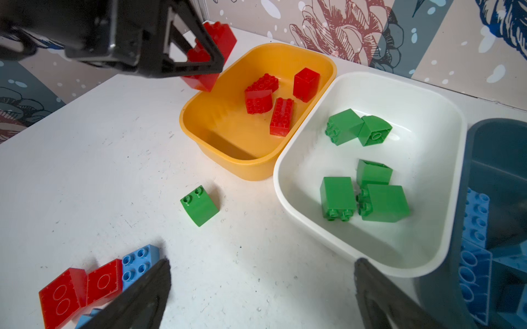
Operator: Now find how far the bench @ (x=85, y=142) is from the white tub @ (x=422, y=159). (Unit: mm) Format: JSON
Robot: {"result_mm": 561}
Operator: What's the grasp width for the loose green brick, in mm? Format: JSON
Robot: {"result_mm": 32}
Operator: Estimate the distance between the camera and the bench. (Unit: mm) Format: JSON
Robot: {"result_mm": 344}
